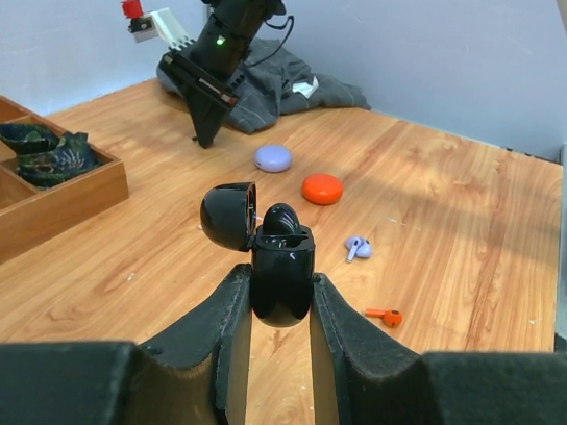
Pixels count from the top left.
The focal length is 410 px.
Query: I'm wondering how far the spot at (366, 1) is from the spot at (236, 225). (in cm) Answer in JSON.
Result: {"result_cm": 73}
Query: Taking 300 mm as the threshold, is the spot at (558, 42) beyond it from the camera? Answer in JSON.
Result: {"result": true}
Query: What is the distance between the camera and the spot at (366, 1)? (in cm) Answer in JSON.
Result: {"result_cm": 73}
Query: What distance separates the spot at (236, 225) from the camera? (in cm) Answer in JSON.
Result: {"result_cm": 12}
